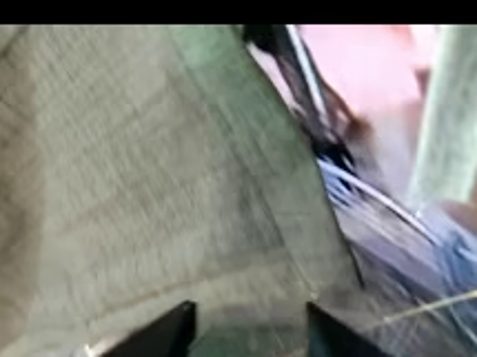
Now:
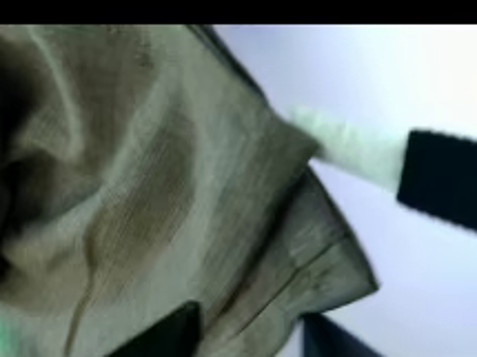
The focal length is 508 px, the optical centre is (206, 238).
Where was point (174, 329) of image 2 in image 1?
on the gripper
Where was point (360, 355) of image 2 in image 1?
on the gripper
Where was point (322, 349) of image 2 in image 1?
on the gripper
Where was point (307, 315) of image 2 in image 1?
on the gripper
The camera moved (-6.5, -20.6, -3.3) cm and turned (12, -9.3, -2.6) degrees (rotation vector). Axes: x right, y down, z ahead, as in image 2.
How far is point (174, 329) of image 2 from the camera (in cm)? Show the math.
Same point in image 1: it moves with the camera, so can't triangulate
Estimated depth ≈ 13.9 cm
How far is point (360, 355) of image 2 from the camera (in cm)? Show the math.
Same point in image 1: it moves with the camera, so can't triangulate
Estimated depth ≈ 12.3 cm
